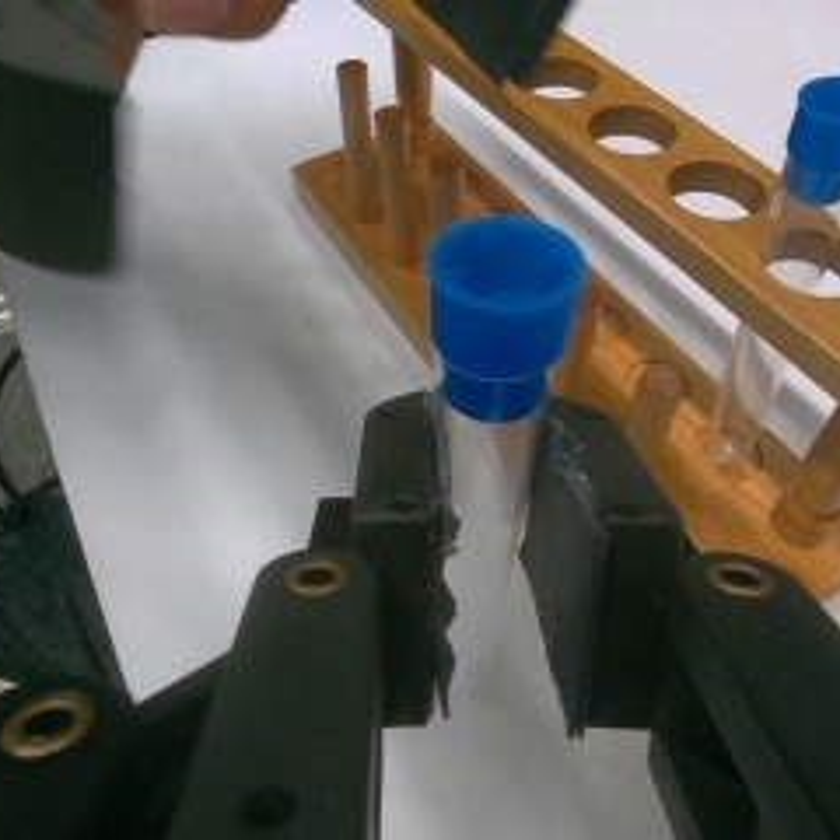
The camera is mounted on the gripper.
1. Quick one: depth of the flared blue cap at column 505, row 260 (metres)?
0.067 metres
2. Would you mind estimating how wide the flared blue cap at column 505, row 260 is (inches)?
0.5 inches
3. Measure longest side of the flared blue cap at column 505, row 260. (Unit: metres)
0.020 metres
